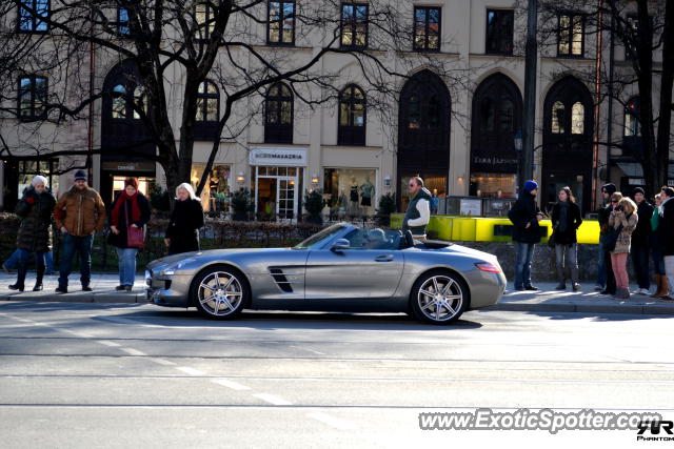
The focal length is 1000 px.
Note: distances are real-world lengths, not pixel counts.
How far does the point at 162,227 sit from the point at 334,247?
8.69 metres

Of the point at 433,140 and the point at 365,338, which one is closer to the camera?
the point at 365,338

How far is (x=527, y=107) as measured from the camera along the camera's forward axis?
20.0 metres

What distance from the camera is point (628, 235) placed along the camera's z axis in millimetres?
16875

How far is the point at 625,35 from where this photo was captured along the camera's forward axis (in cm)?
2936

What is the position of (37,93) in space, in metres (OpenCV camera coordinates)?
(-6.38, -2.80, 21.25)

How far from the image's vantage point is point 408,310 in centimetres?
1294

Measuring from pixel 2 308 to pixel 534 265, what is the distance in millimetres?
11024

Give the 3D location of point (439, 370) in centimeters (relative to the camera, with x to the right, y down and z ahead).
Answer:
(92, 131, 891)

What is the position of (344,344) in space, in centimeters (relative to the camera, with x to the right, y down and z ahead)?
(8, 127, 1055)

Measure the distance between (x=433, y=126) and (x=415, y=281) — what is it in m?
36.6

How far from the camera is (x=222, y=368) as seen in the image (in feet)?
28.4

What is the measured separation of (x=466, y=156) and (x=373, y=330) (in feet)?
123

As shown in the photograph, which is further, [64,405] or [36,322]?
[36,322]

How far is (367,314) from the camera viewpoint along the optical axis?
1434cm

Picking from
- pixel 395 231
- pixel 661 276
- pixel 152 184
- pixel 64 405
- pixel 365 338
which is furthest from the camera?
pixel 152 184

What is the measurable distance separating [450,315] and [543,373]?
161 inches

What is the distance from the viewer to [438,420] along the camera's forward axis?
21.7 feet

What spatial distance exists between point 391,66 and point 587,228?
92.1ft

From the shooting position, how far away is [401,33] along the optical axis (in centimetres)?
2083

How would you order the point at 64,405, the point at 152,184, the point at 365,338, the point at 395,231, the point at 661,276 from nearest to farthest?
the point at 64,405
the point at 365,338
the point at 395,231
the point at 661,276
the point at 152,184

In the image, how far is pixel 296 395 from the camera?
24.4 feet

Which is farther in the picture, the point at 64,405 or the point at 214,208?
the point at 214,208
